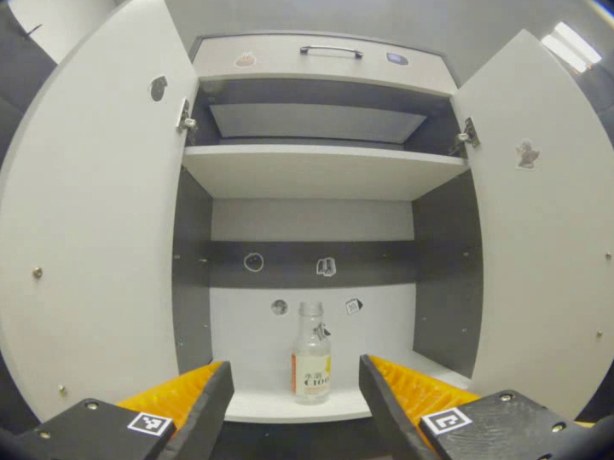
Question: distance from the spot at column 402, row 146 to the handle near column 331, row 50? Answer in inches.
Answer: Approximately 14.1 inches.

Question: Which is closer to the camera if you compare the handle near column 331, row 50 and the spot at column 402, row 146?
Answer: The handle near column 331, row 50.

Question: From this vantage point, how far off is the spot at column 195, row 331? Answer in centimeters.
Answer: Approximately 45.7 centimeters.

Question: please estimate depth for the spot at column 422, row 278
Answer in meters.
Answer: Approximately 0.609 meters.

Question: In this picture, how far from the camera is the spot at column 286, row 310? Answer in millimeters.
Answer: Approximately 595 millimeters.

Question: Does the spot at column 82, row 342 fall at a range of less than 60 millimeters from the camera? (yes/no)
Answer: No.

